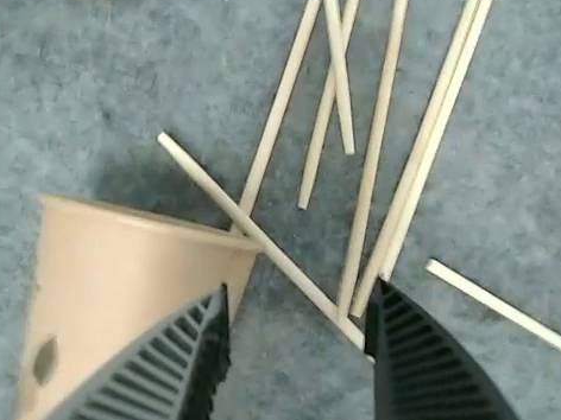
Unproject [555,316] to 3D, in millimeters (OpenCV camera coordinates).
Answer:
(114, 44, 225)

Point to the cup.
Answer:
[117, 281]

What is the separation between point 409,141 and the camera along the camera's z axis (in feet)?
0.784

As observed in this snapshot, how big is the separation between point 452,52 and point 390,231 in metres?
0.085

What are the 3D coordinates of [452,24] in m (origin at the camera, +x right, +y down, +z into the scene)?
(0.077, -0.084, 0.244)

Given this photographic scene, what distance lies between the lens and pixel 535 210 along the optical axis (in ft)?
0.760

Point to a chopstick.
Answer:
(259, 240)

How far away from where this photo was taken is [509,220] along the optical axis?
0.233 metres

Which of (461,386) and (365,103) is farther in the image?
(365,103)

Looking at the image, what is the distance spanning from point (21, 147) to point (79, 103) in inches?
1.21

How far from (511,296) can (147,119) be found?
0.171m

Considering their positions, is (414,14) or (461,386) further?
(414,14)

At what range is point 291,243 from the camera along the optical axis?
0.228 m

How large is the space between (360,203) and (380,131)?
0.034m

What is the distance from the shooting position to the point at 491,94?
0.240 m

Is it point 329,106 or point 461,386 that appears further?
point 329,106

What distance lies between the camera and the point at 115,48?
23.1cm

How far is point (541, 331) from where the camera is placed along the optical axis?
0.740 feet

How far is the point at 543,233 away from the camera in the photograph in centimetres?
23.0
